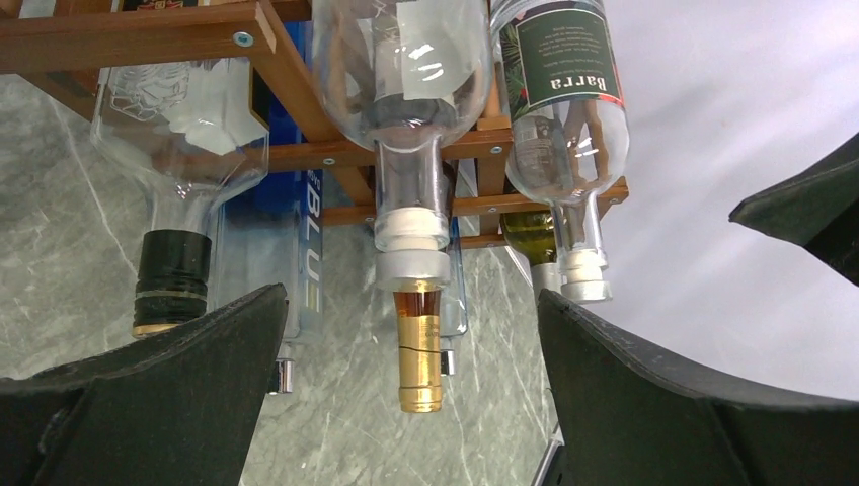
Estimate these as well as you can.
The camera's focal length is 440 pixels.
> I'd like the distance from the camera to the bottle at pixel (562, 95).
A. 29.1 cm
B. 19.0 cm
A
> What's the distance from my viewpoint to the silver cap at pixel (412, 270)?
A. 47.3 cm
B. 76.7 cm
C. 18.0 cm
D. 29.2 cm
C
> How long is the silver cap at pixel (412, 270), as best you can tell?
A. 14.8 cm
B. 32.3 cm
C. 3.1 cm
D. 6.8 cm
C
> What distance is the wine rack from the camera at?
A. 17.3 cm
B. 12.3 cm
A
